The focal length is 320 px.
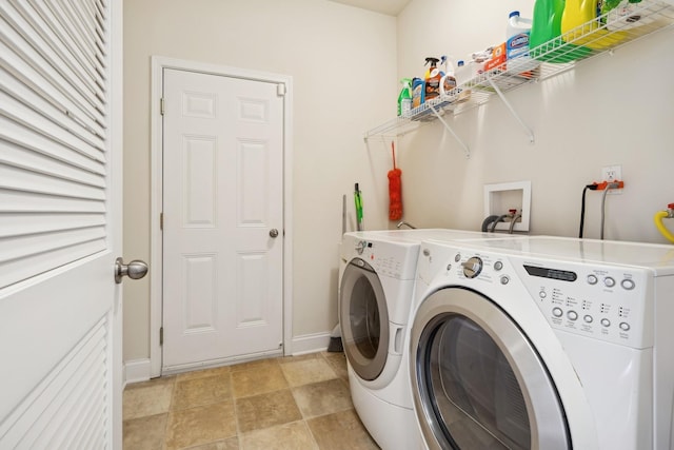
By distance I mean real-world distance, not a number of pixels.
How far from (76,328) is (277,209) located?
176cm

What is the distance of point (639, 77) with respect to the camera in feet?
3.73

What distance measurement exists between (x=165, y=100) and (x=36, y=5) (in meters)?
1.77

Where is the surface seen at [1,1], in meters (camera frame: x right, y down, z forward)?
(-0.40, -0.27, 0.38)

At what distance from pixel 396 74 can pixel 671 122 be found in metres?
1.94

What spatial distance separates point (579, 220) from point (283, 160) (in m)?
1.76

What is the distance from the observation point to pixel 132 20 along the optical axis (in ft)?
6.41

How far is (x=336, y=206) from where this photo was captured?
8.11 ft

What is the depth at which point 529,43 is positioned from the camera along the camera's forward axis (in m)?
1.31

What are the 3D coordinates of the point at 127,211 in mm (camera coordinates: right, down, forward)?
(-1291, -85, 1961)

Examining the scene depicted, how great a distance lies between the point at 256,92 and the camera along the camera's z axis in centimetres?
223

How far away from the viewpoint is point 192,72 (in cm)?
208

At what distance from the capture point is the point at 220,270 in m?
2.15

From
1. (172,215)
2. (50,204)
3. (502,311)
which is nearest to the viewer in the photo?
(50,204)

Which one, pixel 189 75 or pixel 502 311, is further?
pixel 189 75

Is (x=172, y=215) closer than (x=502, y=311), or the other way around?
(x=502, y=311)

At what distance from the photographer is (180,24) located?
2051 mm

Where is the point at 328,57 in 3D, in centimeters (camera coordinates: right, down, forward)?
(-7, -128, 243)

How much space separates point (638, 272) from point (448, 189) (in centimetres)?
156

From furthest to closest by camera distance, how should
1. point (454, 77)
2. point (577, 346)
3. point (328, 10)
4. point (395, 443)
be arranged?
1. point (328, 10)
2. point (454, 77)
3. point (395, 443)
4. point (577, 346)

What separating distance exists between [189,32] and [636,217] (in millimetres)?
2566

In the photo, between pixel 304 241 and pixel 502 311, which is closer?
pixel 502 311

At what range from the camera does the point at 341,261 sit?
179cm
